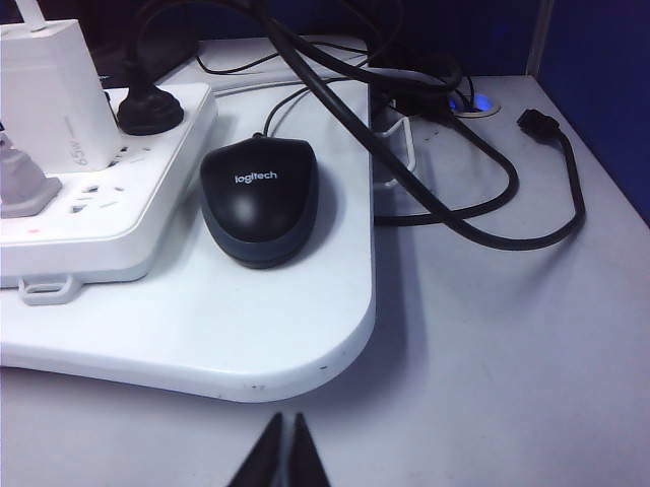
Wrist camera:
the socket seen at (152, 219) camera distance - 216 mm
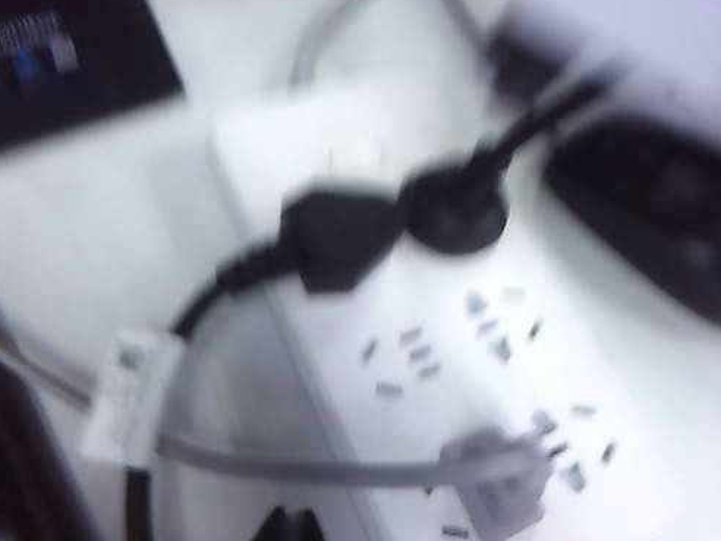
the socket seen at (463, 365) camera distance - 208 mm
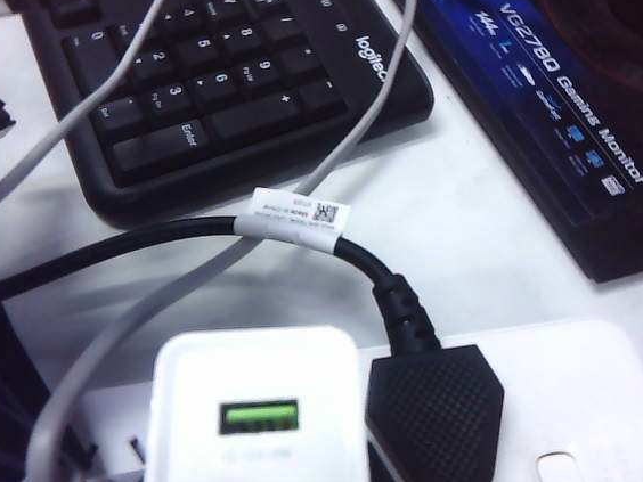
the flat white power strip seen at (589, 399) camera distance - 147 mm
